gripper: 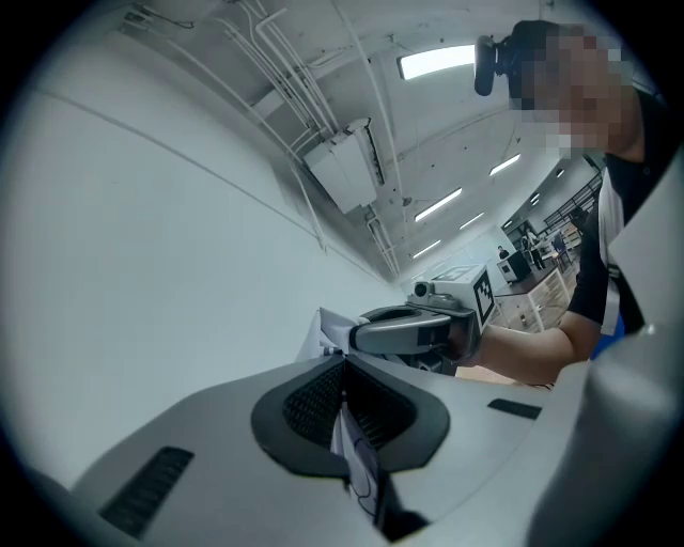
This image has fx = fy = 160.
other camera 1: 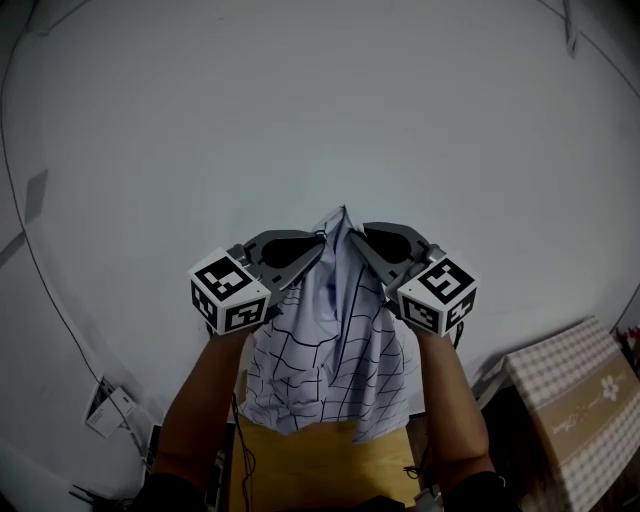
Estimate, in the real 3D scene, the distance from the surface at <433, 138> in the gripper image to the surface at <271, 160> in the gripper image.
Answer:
2.71 metres
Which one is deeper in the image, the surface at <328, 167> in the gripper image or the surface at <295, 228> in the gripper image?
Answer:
the surface at <328, 167> in the gripper image
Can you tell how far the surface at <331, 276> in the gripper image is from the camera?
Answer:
0.99 metres
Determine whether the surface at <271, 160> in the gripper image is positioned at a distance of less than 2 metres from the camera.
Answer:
yes
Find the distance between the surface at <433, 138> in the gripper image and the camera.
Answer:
2.07 metres
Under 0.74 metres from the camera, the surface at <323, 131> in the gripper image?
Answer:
no
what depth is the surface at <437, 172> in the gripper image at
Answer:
2.90 metres
